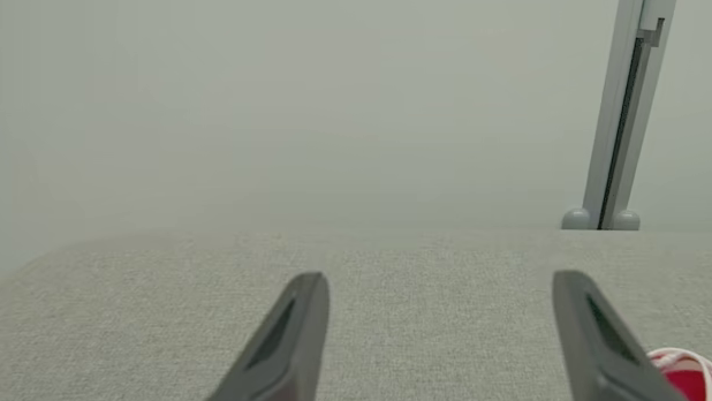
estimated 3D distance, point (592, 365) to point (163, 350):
30.1 centimeters
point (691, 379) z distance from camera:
20.3 centimeters
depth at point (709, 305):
33.6 centimeters
